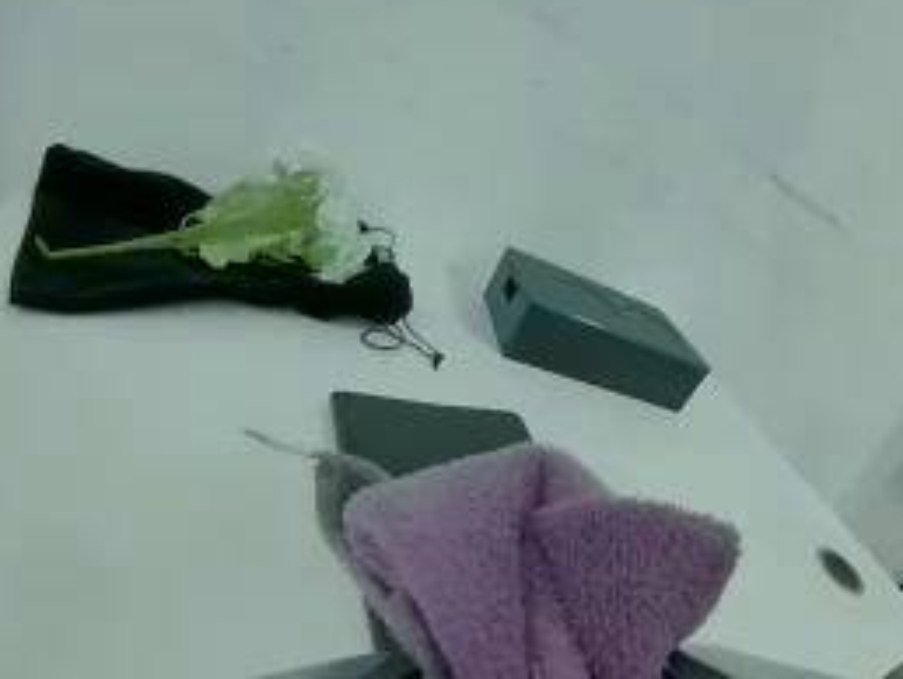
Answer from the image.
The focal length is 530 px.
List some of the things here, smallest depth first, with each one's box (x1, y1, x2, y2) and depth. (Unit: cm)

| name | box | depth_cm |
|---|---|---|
| black cloth bag | [7, 144, 413, 326] | 37.3 |
| white artificial flower | [280, 158, 374, 284] | 42.2 |
| dark gray box | [486, 248, 707, 410] | 51.7 |

